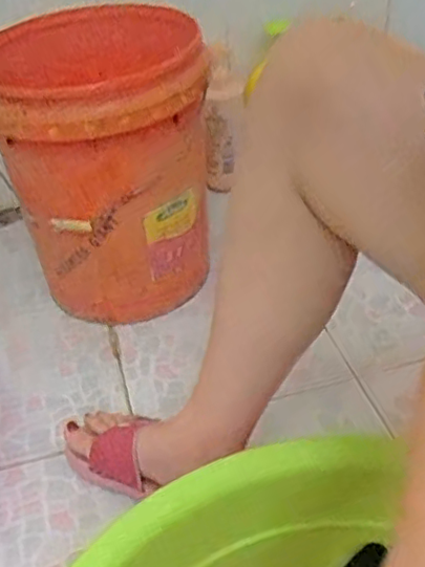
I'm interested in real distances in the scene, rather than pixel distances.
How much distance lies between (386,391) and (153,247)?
37.3cm

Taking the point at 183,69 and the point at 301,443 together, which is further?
the point at 183,69

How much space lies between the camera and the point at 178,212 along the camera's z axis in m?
0.90

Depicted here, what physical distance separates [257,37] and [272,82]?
1.960 ft

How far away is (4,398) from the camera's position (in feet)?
2.79

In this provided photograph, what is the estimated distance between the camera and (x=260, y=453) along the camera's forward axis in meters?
0.53

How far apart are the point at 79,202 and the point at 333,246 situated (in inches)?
14.71

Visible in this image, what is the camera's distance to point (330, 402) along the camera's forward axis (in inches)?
33.53

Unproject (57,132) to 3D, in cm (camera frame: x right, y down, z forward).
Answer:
(-17.3, -16.8, 72.5)

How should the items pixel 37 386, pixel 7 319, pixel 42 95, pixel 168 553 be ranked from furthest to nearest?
1. pixel 7 319
2. pixel 37 386
3. pixel 42 95
4. pixel 168 553

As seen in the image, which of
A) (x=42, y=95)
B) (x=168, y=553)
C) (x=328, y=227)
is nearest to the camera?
(x=168, y=553)

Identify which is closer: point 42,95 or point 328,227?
point 328,227

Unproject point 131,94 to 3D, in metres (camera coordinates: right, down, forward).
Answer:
(-0.091, -0.211, 0.735)

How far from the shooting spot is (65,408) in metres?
0.83

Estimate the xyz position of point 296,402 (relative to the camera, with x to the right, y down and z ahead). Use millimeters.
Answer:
(111, 158, 846)

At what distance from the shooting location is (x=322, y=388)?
85.6 centimetres

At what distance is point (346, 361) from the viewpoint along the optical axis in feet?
2.85

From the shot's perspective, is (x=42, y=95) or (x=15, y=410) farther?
(x=15, y=410)

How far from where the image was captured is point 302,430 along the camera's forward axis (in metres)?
0.84

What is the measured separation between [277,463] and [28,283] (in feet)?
2.14

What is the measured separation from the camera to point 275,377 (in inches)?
23.75

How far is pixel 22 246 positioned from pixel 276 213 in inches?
27.62

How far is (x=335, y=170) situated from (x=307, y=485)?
0.26 meters
